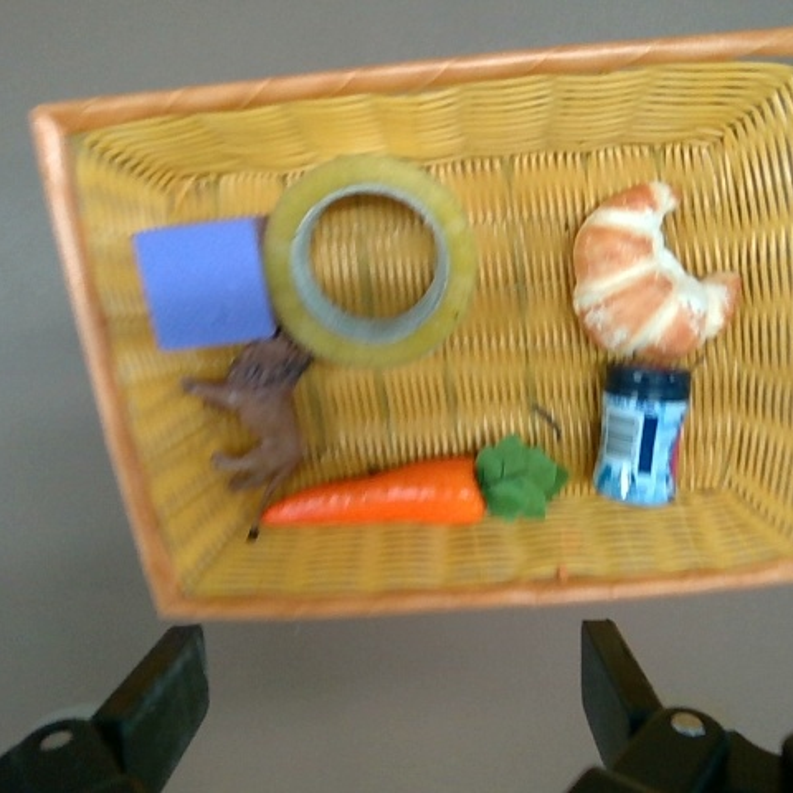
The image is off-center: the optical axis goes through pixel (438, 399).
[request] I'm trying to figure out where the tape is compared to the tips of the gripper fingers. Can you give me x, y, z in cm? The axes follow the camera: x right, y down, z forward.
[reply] (-2.9, -14.3, 21.7)
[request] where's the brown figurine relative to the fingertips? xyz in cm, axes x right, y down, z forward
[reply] (-9.4, -5.0, 21.7)
